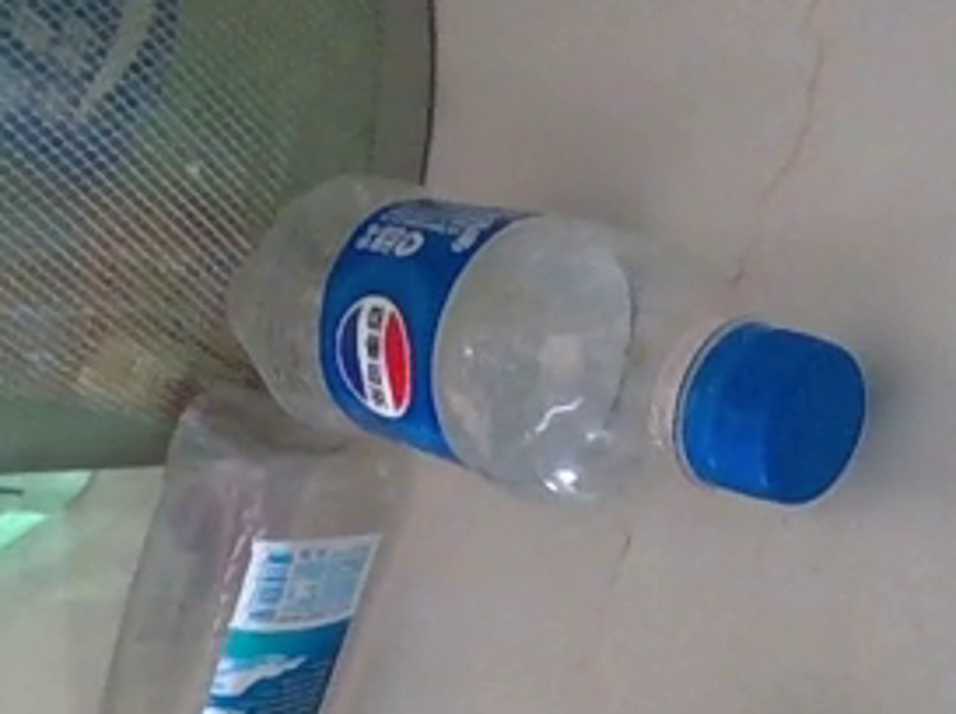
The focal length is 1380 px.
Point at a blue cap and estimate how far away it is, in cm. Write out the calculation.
Pixel: (772, 397)
Endpoints: (683, 391), (860, 435)
Span in the image = sqrt((860 - 683)**2 + (435 - 391)**2) = 182 px
Real span ~ 3.2 cm
Distance = focal length * real span / span in the image = 1380 * 3.2 / 182 = 24.3 cm
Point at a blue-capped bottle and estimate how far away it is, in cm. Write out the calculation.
Pixel: (541, 348)
Endpoints: (505, 483), (591, 224)
Span in the image = sqrt((591 - 505)**2 + (483 - 224)**2) = 273 px
Real span ~ 5.4 cm
Distance = focal length * real span / span in the image = 1380 * 5.4 / 273 = 27.3 cm
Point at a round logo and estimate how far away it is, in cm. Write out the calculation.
Pixel: (376, 337)
Endpoints: (369, 295), (380, 414)
Span in the image = sqrt((380 - 369)**2 + (414 - 295)**2) = 120 px
Real span ~ 2.6 cm
Distance = focal length * real span / span in the image = 1380 * 2.6 / 120 = 29.9 cm
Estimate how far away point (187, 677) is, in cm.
37.9
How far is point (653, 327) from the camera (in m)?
0.26
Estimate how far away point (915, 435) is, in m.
0.25
